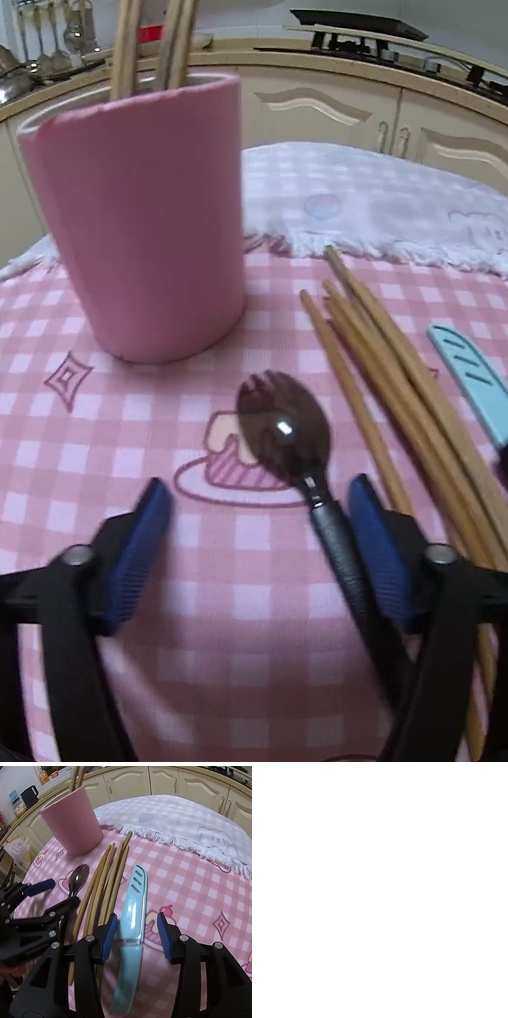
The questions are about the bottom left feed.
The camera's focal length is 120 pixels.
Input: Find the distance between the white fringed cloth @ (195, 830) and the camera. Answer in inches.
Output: 6.4
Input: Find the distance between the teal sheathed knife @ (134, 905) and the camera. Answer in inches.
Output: 5.2
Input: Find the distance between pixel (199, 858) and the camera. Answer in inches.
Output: 5.6
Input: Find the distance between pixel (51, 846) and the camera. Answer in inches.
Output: 9.7
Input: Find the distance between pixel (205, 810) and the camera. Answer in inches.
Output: 7.2
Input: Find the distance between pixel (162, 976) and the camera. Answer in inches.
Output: 3.8
